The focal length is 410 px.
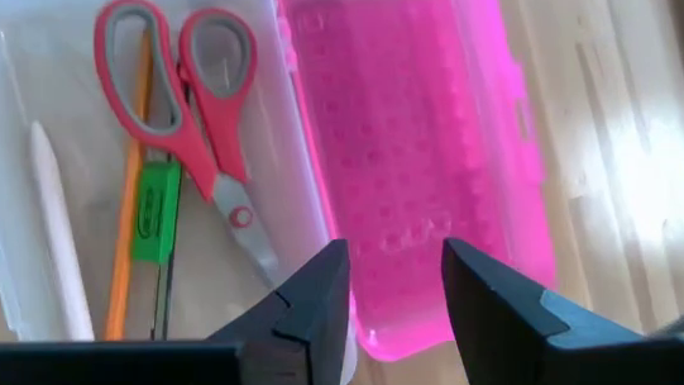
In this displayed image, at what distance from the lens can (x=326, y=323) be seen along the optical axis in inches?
2.79

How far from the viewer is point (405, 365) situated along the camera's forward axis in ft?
0.85

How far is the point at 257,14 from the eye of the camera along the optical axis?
218 mm

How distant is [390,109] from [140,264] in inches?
6.47

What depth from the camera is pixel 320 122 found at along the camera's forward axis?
242 mm

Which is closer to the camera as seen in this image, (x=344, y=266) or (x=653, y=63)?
(x=344, y=266)

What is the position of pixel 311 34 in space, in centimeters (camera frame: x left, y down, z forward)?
(1.7, -9.3, 24.2)

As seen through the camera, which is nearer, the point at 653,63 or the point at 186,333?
the point at 186,333

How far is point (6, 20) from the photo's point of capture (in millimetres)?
194

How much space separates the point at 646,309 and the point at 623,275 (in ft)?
0.12

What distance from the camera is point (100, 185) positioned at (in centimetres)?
21.1

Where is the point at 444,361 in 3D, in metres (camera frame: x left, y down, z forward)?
(-0.067, 0.111, 0.268)

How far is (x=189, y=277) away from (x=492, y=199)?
0.636ft

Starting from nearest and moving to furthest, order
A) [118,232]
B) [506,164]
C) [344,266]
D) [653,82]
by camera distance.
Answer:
[344,266]
[118,232]
[506,164]
[653,82]

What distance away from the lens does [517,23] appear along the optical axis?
294 millimetres

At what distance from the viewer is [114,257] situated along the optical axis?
210mm

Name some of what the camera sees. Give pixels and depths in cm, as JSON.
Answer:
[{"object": "lid", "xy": [412, 146], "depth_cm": 25.9}]

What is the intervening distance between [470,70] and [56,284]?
26.4 centimetres
